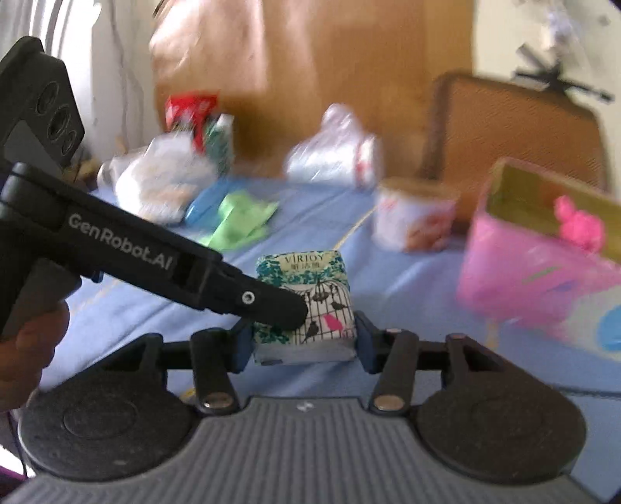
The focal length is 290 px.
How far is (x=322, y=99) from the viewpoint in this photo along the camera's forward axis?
0.500 m

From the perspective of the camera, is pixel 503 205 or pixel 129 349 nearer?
pixel 129 349

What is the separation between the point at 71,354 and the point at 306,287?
18.7 cm

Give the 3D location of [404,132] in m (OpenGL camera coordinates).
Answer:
(0.180, 0.207, -0.464)

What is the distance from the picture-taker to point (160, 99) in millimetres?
640

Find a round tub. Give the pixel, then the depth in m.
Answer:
(411, 217), 0.250 m

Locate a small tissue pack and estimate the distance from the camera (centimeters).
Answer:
[307, 287], 13.7 centimeters

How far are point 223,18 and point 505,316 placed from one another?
2.379 feet

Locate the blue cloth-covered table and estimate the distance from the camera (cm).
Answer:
[408, 283], 21.7 cm

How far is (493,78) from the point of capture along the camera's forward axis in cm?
34.2

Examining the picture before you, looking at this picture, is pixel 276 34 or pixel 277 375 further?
pixel 276 34

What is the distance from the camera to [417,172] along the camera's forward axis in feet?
1.531

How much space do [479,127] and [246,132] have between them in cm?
47.4

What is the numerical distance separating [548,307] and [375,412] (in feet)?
0.576

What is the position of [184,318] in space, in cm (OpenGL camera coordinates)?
(-8.5, -5.0, -19.0)

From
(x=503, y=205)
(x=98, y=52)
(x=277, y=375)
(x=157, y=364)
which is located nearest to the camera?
(x=157, y=364)

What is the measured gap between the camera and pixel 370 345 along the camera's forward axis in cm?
9.5

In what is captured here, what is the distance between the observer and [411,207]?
24.7 cm

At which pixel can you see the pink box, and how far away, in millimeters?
(536, 271), 142 millimeters

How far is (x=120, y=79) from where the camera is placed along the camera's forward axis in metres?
0.637

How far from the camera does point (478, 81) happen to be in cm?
34.9
